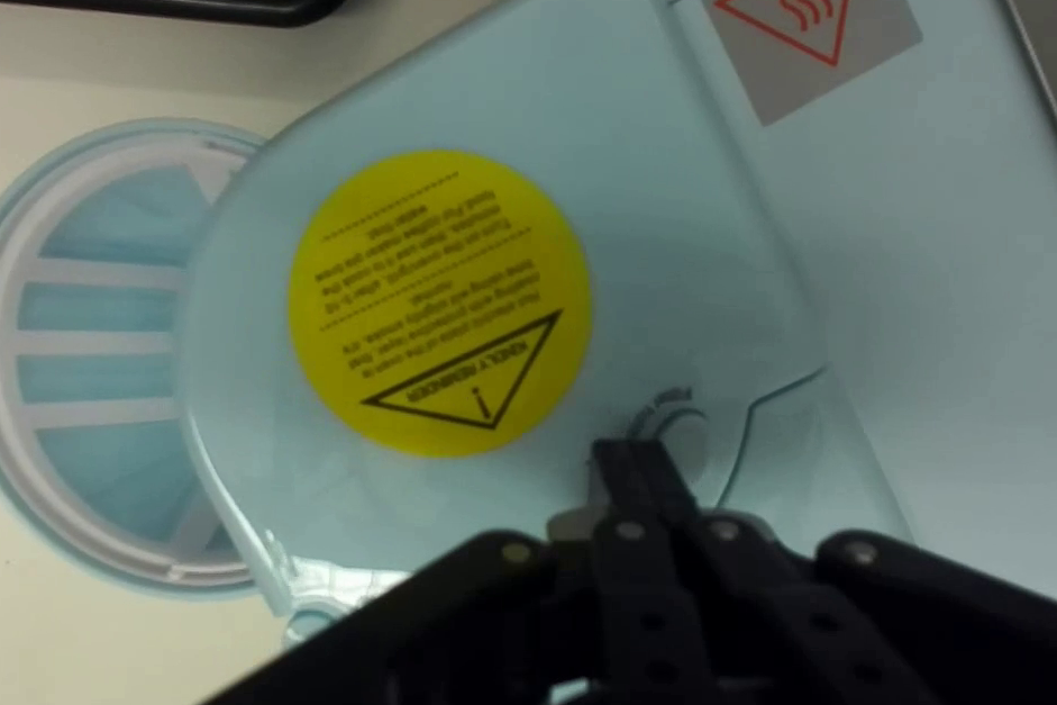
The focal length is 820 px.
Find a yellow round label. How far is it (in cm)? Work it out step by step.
Position in the image: (440, 313)
Opposite edges: (439, 151), (439, 455)
Apparent size = 455 - 151 = 304 px
Real size: about 6.3 cm
Distance = focal length * real size / apparent size = 820 * 6.3 / 304 = 17.0 cm
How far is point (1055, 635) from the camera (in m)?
0.101
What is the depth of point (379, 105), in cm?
16.7
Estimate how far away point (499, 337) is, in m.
0.172
